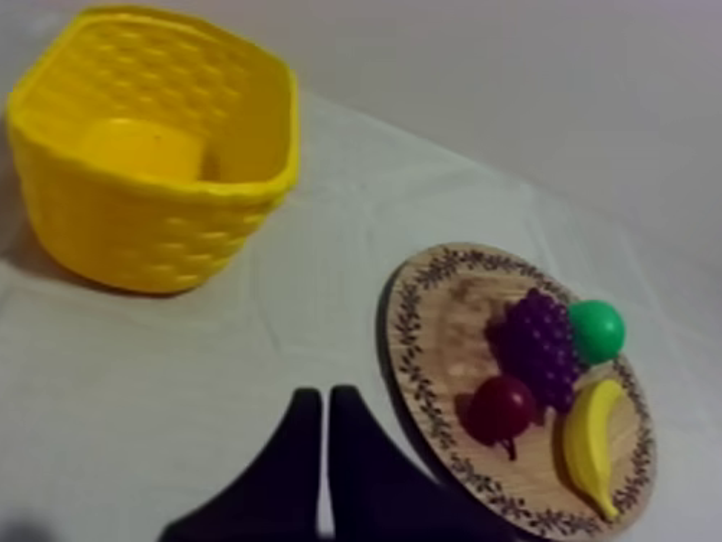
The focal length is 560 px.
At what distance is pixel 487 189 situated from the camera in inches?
27.89

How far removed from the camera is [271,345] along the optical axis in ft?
1.269

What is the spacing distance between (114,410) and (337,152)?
1.285 ft

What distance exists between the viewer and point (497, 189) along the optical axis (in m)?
0.720

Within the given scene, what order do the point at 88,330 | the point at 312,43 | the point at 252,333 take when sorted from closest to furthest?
the point at 88,330
the point at 252,333
the point at 312,43

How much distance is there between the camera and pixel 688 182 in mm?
808

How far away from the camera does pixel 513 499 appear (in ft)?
1.229

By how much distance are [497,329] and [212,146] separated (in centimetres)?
31.8

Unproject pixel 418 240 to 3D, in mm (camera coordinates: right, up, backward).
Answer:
(57, 31, -555)

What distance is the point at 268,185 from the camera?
1.055 feet

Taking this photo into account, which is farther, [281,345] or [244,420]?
[281,345]

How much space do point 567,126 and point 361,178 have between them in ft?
1.098

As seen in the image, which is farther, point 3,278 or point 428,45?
point 428,45

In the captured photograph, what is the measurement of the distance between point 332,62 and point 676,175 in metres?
0.579

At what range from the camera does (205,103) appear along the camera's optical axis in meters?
0.479

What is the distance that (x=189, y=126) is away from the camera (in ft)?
1.604

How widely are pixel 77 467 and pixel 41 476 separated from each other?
22 millimetres

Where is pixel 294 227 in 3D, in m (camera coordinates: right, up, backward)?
(-0.058, 0.039, -0.486)

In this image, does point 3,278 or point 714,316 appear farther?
point 714,316

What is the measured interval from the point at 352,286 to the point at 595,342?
0.823ft

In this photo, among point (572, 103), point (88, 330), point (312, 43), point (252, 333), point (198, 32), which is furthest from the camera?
point (572, 103)

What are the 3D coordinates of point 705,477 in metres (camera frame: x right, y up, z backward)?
(0.385, -0.223, -0.498)

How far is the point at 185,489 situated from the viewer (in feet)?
0.942
